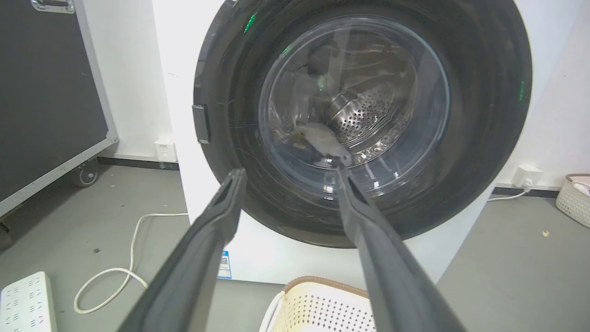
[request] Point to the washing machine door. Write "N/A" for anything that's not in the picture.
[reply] x=363, y=115
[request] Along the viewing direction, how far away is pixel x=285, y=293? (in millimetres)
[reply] 449 millimetres.
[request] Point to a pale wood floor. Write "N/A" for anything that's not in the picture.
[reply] N/A
